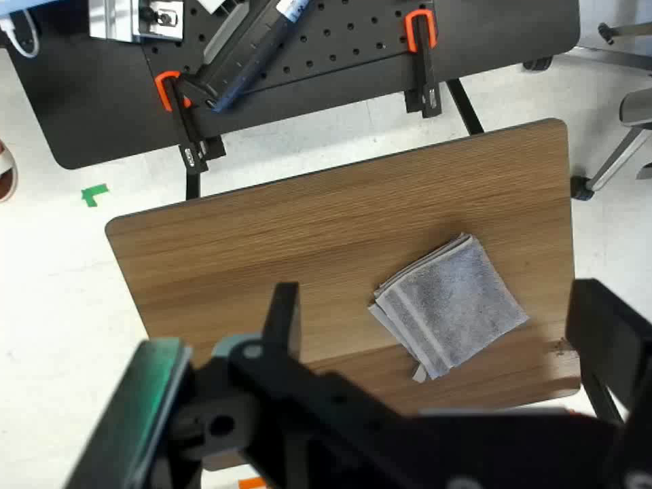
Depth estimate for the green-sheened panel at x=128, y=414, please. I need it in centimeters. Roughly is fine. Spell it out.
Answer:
nine centimetres
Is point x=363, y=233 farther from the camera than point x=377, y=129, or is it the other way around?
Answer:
point x=377, y=129
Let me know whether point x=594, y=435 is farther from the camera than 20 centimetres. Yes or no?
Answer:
no
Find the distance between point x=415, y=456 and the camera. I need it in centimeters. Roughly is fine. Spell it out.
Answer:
seven centimetres
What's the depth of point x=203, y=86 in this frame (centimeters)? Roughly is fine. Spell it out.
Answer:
fifty-six centimetres
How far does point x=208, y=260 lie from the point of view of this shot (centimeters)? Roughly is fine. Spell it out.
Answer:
seventy centimetres
